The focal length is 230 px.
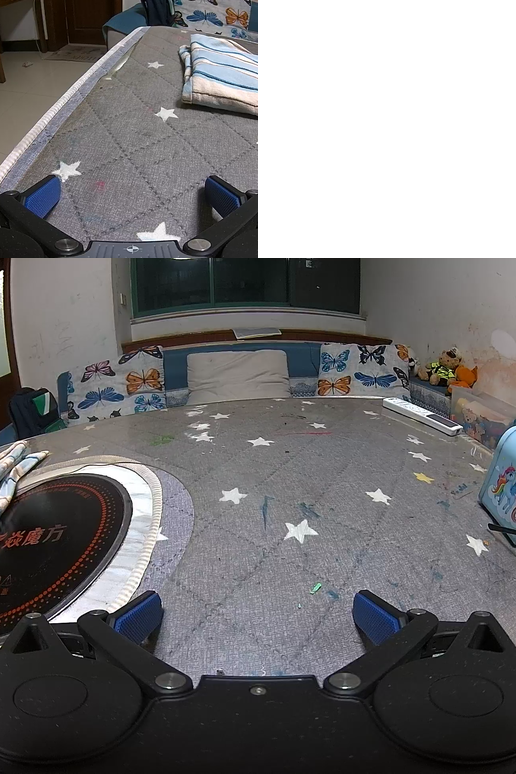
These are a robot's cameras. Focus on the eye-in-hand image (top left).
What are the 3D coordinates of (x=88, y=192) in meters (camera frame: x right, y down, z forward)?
(-0.029, 0.045, 0.156)

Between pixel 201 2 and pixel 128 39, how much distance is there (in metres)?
1.340

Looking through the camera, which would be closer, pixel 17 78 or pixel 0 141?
pixel 0 141

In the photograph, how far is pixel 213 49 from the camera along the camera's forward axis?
1.066ft

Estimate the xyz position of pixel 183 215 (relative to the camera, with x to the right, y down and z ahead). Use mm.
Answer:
(36, 57, 140)

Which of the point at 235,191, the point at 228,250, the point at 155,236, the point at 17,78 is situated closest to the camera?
the point at 228,250

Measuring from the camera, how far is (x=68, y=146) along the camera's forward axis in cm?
19.4

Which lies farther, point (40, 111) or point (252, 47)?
point (40, 111)

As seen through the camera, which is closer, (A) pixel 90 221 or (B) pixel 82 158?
(A) pixel 90 221

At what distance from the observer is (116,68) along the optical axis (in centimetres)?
31.9

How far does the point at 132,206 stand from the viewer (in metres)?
0.148

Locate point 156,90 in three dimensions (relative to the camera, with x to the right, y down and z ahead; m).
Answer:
(0.033, -0.046, 0.270)

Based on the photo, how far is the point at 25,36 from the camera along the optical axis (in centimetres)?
228.4

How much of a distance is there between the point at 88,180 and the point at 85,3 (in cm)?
245.0

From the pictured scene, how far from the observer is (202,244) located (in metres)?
0.061

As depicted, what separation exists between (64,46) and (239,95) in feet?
8.310

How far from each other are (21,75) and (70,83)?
568 millimetres

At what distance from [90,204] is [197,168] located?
87 mm

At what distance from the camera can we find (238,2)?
1355 mm

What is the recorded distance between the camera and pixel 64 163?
179 mm

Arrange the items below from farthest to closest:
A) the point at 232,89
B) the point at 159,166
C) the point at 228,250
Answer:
1. the point at 232,89
2. the point at 159,166
3. the point at 228,250

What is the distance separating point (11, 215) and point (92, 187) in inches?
3.38

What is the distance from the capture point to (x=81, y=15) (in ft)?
7.332
